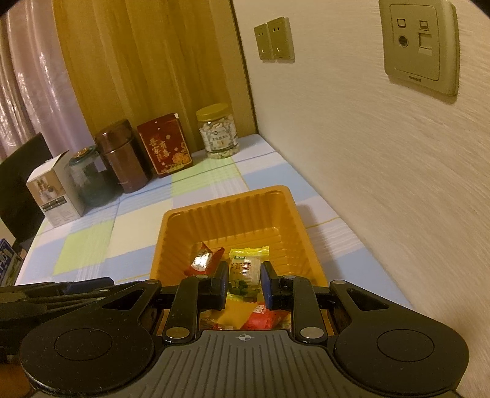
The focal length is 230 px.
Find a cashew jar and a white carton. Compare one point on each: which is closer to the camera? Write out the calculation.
Cashew jar: at (218, 132), depth: about 57.1 cm
White carton: at (54, 193), depth: about 48.9 cm
Depths: 48.9 < 57.1
Closer: white carton
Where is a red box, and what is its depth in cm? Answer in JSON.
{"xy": [165, 148], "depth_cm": 56.8}
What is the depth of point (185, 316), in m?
0.066
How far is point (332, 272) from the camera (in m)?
0.301
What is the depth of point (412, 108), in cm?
15.5
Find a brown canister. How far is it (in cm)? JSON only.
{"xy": [122, 156], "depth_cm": 53.8}
